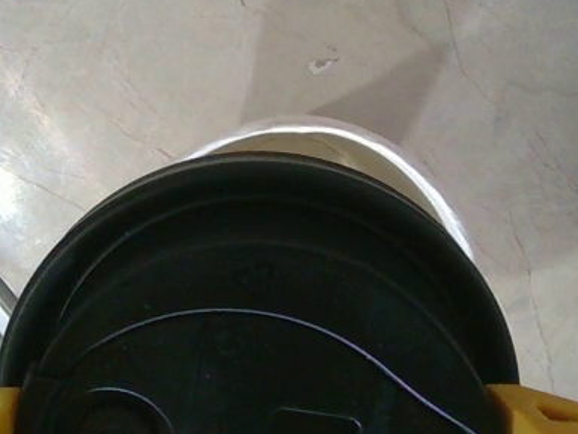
The round black plastic lid at x=253, y=333 closer than the spot at pixel x=551, y=234? True or false?

True.

Could you estimate how far the spot at pixel x=524, y=347 is from the camera?

25.7 cm.

Give the depth of the spot at pixel x=321, y=137 relative to the camera.

21.1 cm.

Q: distance between the spot at pixel x=279, y=318 and the round black plastic lid at x=253, y=333?

0.4 cm.

